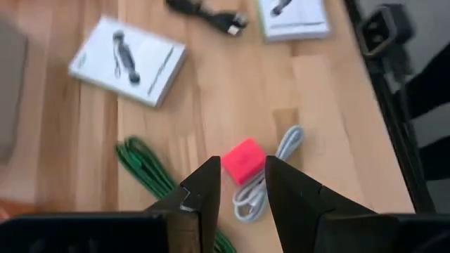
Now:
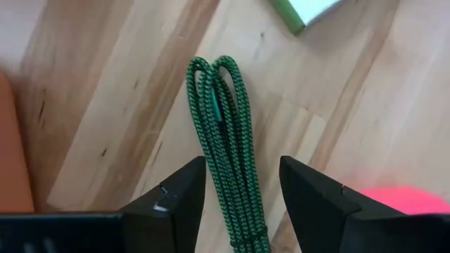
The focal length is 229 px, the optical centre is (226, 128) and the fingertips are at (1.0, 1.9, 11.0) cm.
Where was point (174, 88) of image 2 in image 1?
[114, 167]
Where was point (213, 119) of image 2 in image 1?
[138, 166]
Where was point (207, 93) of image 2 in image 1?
[130, 157]
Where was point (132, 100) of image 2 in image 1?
[97, 179]
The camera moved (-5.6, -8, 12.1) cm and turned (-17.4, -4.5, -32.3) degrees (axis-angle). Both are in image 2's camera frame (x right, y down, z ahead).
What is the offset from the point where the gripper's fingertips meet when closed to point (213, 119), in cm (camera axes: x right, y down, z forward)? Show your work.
In image 1: (138, 166)
Lens distortion: small
Without the rotation = (138, 166) rotated by (17.4, 4.5, 32.3) degrees = (168, 51)
Shift in y = 51 − 119 = -68 px
Pixels from centre = 51 − 128 = -77 px
Depth = (focal length × move down − pixels from centre × move ahead) / shift = (229 × (-8) − (-77) × 12.1) / (-68) = (-1832 − (-931.7)) / (-68) = -900.3 / (-68) = 13.2 cm
Right of the camera = (x − centre x) × depth / focal length = (213 − 226) × 13.2 / 229 = -0.7 cm
Down from the camera = (y − centre y) × depth / focal length = (119 − 128) × 13.2 / 229 = -0.5 cm
Offset = (right, down, depth) − fingertips = (-0.7, -0.5, 13.2) − (1.0, 1.9, 11.0) = (-1.7, -2.4, 2.2) cm
Would the fingertips close on that exact spot? no
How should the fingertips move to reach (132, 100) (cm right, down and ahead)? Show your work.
In image 1: (97, 179)
Lens distortion: small
Without the rotation = (97, 179) rotated by (17.4, 4.5, 32.3) degrees = (128, 41)
Shift in y = 41 − 100 = -59 px
Pixels from centre = 41 − 128 = -87 px
Depth = (focal length × move down − pixels from centre × move ahead) / shift = (229 × (-8) − (-87) × 12.1) / (-59) = (-1832 − (-1052.7)) / (-59) = -779.3 / (-59) = 13.2 cm
Right of the camera = (x − centre x) × depth / focal length = (132 − 226) × 13.2 / 229 = -5.4 cm
Down from the camera = (y − centre y) × depth / focal length = (100 − 128) × 13.2 / 229 = -1.6 cm
Offset = (right, down, depth) − fingertips = (-5.4, -1.6, 13.2) − (1.0, 1.9, 11.0) = (-6.4, -3.5, 2.2) cm
Would the fingertips close on that exact spot? no
